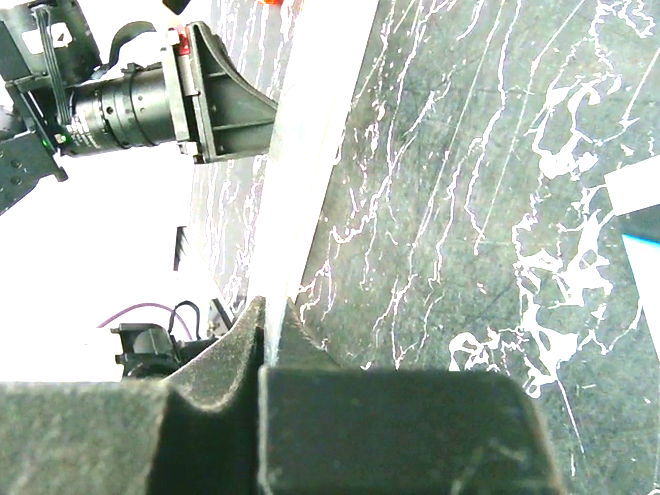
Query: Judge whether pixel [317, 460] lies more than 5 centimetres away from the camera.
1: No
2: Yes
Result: 1
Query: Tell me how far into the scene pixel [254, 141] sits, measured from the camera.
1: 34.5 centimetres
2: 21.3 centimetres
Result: 1
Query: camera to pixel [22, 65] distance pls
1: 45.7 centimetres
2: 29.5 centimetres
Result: 2
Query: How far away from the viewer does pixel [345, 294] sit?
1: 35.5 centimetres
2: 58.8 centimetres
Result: 1
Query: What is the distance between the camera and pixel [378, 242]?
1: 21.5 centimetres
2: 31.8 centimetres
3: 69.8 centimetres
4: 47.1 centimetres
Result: 2
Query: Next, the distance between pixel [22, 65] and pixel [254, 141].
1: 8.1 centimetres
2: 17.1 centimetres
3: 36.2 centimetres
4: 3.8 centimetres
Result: 2
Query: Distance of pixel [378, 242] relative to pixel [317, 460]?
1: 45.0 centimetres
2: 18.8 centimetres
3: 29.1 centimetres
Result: 3
